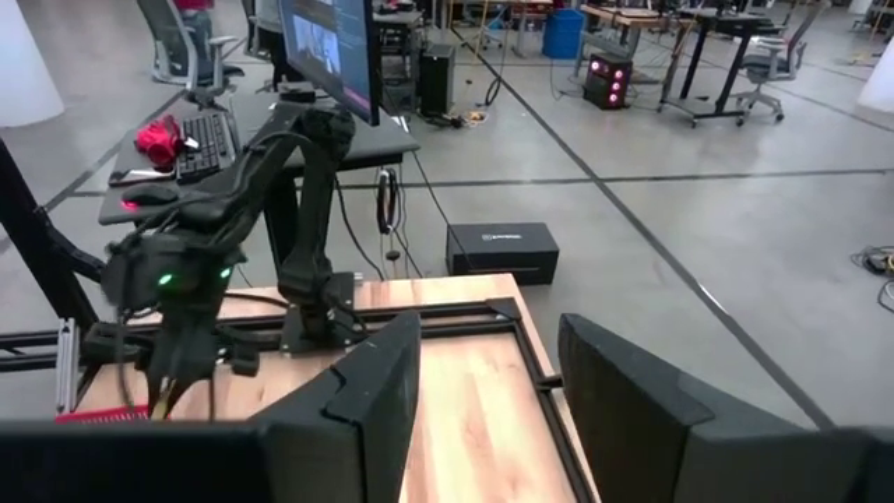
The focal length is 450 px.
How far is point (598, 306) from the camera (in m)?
2.21
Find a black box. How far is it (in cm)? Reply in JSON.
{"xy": [497, 249], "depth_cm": 218.5}
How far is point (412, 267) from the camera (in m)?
2.25
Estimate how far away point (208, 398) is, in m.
0.71
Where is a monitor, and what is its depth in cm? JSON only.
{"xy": [327, 25], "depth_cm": 103.7}
